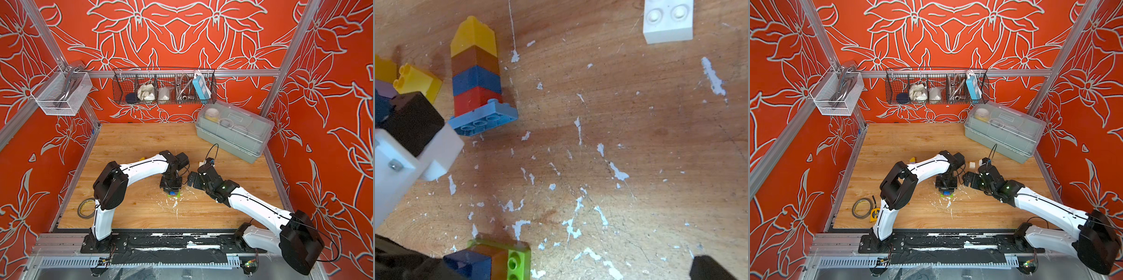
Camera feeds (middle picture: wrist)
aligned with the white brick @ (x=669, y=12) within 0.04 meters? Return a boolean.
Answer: false
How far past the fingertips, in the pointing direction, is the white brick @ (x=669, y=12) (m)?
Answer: 0.128 meters
